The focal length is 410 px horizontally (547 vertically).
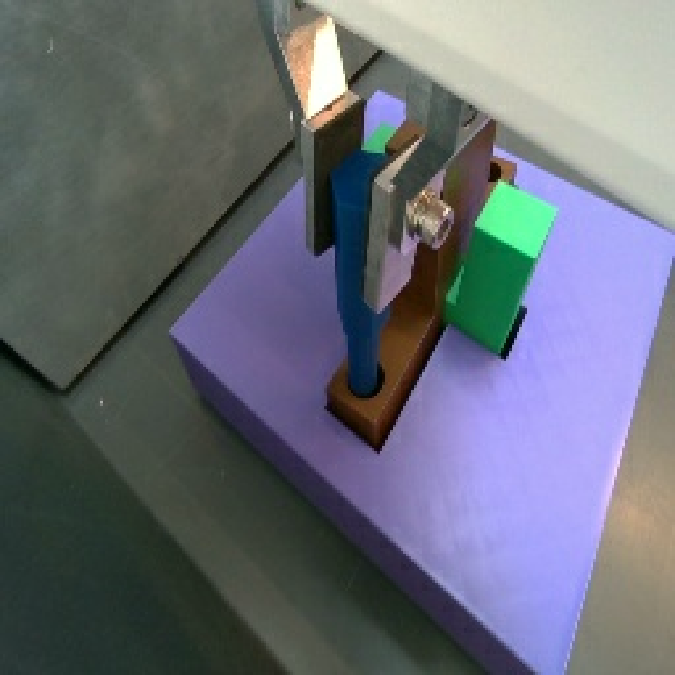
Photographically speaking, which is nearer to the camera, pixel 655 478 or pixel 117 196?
pixel 655 478

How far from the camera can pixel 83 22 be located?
0.295 m

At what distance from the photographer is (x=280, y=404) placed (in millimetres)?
220

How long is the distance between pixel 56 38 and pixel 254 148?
15.4 cm

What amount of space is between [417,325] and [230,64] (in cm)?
26.2

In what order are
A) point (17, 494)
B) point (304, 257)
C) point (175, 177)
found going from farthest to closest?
point (175, 177) > point (304, 257) > point (17, 494)

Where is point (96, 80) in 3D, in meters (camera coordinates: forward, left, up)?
(0.300, 0.171, 0.143)

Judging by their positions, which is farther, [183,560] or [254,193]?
[254,193]

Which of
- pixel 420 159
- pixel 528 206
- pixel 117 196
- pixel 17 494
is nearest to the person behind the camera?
pixel 420 159

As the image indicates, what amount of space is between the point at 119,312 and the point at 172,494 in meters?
0.119

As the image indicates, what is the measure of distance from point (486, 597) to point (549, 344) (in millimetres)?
112

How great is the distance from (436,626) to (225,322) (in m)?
0.172

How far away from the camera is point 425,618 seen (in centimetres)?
22.0

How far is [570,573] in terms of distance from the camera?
178 millimetres

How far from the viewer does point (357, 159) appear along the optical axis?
0.141 metres

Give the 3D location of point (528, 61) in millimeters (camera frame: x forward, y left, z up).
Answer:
(61, -30, 31)

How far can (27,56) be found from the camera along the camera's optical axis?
0.907ft

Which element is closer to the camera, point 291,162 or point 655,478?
point 655,478

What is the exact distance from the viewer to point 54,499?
0.181m

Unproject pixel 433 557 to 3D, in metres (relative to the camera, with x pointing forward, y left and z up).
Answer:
(0.184, -0.047, -0.073)

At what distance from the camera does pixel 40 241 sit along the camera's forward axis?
27.9cm

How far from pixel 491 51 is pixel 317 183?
0.078m

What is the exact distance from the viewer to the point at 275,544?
9.45 inches
